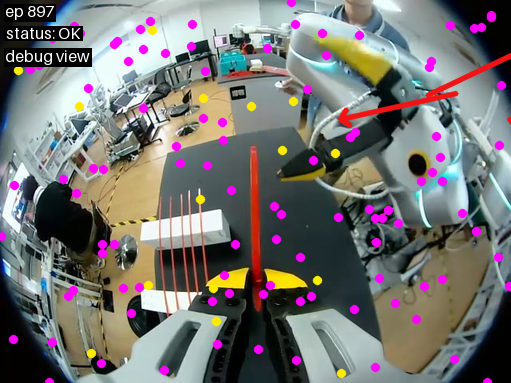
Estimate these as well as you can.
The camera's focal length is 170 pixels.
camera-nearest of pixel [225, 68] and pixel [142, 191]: Pixel [225, 68]
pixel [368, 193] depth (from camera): 1.06 meters
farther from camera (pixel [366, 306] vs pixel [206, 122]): Pixel [206, 122]
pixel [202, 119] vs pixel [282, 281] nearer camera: Pixel [282, 281]
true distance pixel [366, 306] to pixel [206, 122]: 2.69 meters
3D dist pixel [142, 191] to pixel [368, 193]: 2.27 meters
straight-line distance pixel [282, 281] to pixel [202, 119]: 2.78 meters
